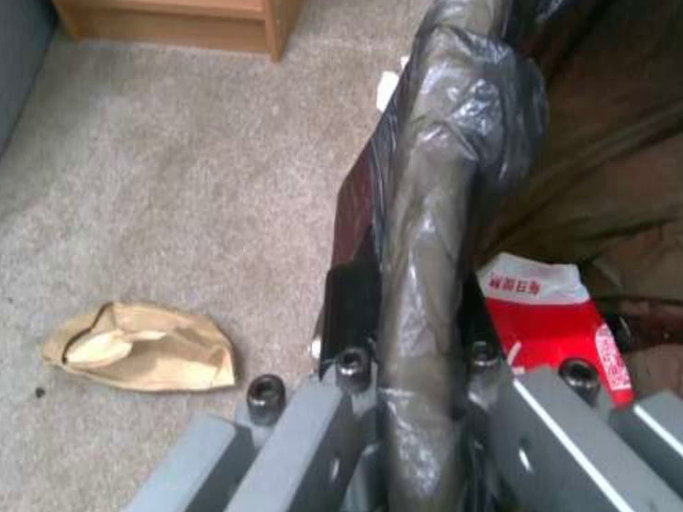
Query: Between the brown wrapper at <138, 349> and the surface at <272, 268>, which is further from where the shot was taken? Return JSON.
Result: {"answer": "surface at <272, 268>"}
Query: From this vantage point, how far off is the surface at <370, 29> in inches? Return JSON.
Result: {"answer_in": 30.6}
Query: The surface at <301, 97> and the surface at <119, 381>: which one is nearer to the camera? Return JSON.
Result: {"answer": "surface at <119, 381>"}
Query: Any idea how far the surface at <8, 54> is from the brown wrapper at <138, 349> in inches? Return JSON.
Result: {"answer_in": 19.1}
